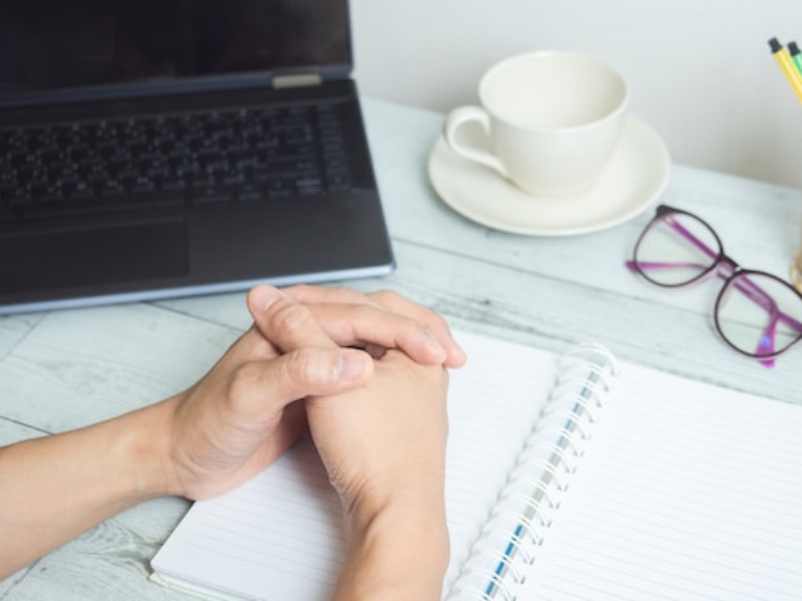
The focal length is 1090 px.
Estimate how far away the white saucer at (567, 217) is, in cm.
94.6
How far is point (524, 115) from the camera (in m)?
0.927
